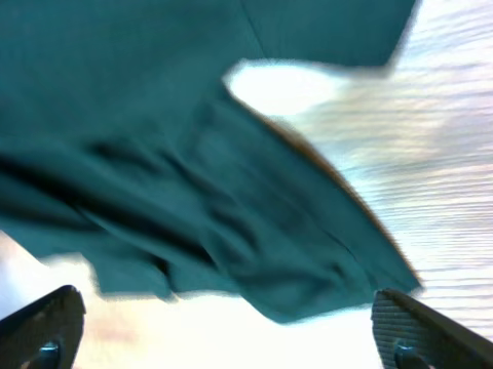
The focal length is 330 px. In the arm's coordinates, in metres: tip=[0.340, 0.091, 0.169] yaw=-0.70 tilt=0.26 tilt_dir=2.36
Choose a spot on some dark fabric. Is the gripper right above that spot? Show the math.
Dark fabric: at (82, 142)
Going straight down, the gripper lands at: (288, 138)
Offset right in the picture ≈ -0.181 m
Offset up in the picture ≈ -0.015 m
Picture right, in the arm's axes = (cos(yaw), sin(yaw)) = (cos(-0.70), sin(-0.70)) = (0.765, -0.644)
Picture up, in the arm's axes = (-sin(yaw), cos(yaw)) = (0.644, 0.765)
Move = offset right * picture right + offset up * picture up = -0.181 * (0.765, -0.644) + (-0.015) * (0.644, 0.765) = (-0.148, 0.105) m
Target = tip + move = (0.340, 0.091) + (-0.148, 0.105) = (0.192, 0.196) m
Distance to move = sqrt((-0.148)^2 + 0.105^2) = 0.181 m
Lined up (within 0.02 m)? 0.181 >= 0.02, so no
